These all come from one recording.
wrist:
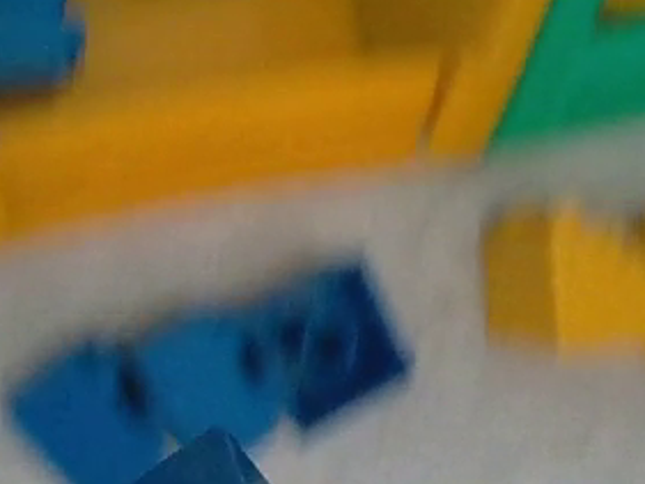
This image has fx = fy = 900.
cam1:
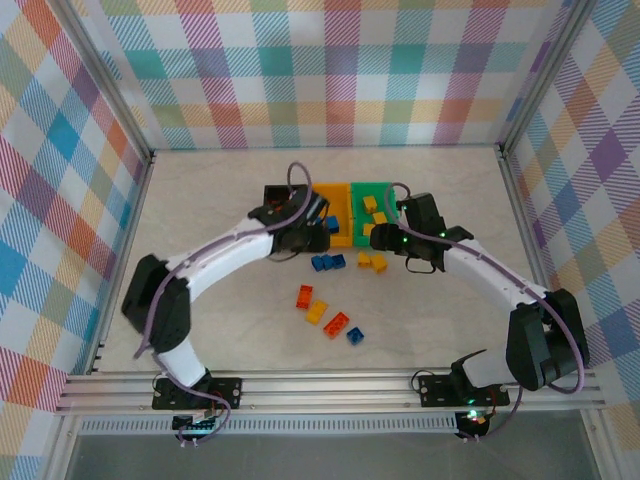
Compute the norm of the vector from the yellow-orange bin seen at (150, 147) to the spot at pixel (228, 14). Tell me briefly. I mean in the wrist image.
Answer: About 2.4 inches, straight-line.
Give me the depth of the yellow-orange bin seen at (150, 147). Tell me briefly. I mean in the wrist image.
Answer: Depth: 6.6 inches.
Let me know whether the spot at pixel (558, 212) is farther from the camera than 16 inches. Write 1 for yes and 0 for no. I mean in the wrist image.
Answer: 0
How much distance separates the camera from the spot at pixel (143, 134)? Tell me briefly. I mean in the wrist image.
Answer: The spot at pixel (143, 134) sits about 6.5 inches away.
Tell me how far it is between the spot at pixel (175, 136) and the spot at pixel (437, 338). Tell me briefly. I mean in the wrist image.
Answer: My estimate is 4.0 inches.
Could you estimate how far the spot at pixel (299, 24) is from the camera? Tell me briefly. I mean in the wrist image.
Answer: I'd say 8.7 inches.
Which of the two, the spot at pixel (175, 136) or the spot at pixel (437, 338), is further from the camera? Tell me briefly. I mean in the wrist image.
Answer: That's the spot at pixel (437, 338).
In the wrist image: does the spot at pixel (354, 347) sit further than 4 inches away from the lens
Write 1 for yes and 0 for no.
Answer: 1
